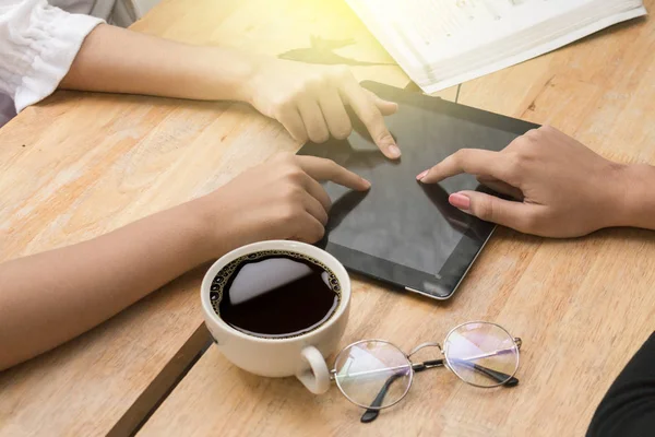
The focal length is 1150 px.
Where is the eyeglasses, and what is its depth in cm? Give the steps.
Location: (396, 369)
Edges: (331, 378), (519, 347)
Size in the image = sqrt((519 - 331)**2 + (378 - 347)**2) = 191 px
Real size ~ 14.1 cm
Distance = focal length * real size / size in the image = 1150 * 14.1 / 191 = 84.9 cm
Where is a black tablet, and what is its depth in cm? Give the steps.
Location: (411, 207)
Edges: (382, 279), (443, 102)
Size in the image = sqrt((443 - 382)**2 + (279 - 102)**2) = 187 px
Real size ~ 15.8 cm
Distance = focal length * real size / size in the image = 1150 * 15.8 / 187 = 97.2 cm
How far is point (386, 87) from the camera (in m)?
1.12
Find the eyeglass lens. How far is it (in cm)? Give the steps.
Location: (373, 374)
Edges: (334, 366), (411, 380)
Size in the image = sqrt((411 - 334)**2 + (380 - 366)**2) = 78 px
Real size ~ 5.7 cm
Distance = focal length * real size / size in the image = 1150 * 5.7 / 78 = 84.0 cm
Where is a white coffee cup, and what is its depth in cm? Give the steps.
Location: (282, 349)
Edges: (205, 274), (329, 370)
Size in the image = sqrt((329 - 205)**2 + (370 - 274)**2) = 157 px
Real size ~ 11.0 cm
Distance = focal length * real size / size in the image = 1150 * 11.0 / 157 = 80.6 cm
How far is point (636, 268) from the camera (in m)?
0.92
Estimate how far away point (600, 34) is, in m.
1.20
